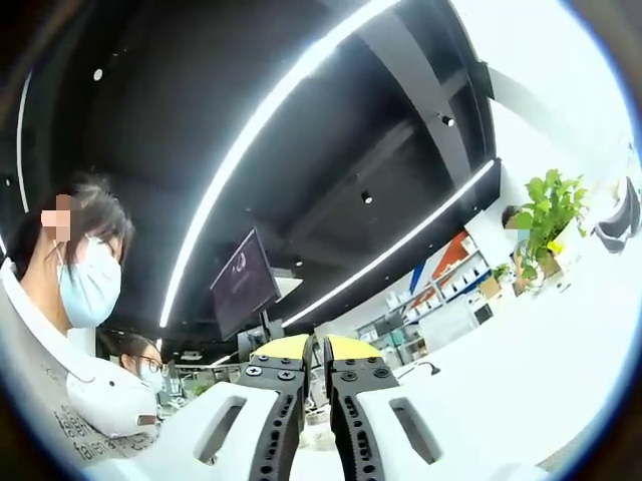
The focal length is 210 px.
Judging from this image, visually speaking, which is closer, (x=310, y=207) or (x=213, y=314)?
(x=310, y=207)

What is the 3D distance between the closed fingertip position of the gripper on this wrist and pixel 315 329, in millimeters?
6661

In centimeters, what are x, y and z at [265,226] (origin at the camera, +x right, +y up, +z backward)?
(-80.7, 21.1, -312.0)

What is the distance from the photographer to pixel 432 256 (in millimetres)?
5155

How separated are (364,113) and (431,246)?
3945 mm

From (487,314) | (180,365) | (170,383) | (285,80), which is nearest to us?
(285,80)

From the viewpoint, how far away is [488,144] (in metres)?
2.720

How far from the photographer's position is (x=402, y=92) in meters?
1.874

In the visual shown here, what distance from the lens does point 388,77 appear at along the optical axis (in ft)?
6.038

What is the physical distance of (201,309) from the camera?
13.423ft

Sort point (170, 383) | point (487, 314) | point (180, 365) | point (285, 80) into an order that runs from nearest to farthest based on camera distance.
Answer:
point (285, 80) → point (487, 314) → point (170, 383) → point (180, 365)

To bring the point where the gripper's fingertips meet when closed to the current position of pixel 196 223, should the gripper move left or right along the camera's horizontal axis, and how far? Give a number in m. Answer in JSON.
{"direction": "left", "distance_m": 1.336}

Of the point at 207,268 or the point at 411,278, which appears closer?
the point at 207,268

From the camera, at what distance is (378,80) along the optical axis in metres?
1.875

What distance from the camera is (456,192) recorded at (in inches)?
129.70

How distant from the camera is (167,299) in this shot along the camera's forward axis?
297.0 centimetres

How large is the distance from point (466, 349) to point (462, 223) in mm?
5209

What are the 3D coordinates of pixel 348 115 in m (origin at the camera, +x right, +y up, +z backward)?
(0.354, 1.494, -2.191)

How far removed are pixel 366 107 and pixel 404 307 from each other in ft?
16.027

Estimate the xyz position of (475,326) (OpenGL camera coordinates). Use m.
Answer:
(1.117, -0.607, -1.108)

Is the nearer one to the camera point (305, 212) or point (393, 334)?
point (305, 212)

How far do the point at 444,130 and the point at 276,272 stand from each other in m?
3.467

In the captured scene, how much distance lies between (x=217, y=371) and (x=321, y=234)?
5.394 metres

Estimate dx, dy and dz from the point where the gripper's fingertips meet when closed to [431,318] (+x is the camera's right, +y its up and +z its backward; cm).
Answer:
(87.8, -55.3, -129.0)

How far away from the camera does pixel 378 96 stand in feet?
6.721

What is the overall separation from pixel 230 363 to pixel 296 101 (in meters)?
6.756

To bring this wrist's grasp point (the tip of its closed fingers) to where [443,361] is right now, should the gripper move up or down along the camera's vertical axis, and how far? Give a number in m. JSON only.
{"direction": "down", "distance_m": 0.432}
